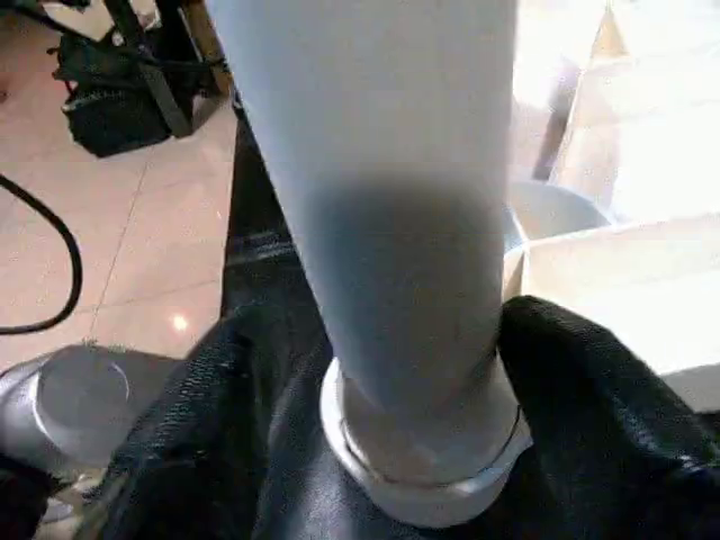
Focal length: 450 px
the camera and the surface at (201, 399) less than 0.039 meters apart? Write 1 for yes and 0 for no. 0
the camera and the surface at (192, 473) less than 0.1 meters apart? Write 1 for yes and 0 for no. 1
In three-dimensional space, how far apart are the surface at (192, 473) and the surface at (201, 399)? Approx. 10 millimeters
